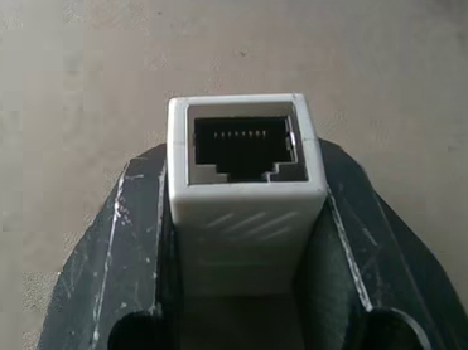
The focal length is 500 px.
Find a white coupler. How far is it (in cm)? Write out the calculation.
Position in the image: (245, 188)
Opposite edges: (168, 198), (325, 192)
Size in pixels = sqrt((325 - 168)^2 + (198 - 192)^2) = 157 px
Real size: about 2.1 cm
Depth = focal length * real size / size in pixels = 500 * 2.1 / 157 = 6.7 cm
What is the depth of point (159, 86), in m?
0.123
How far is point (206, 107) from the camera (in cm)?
7.7
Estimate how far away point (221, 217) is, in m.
0.069
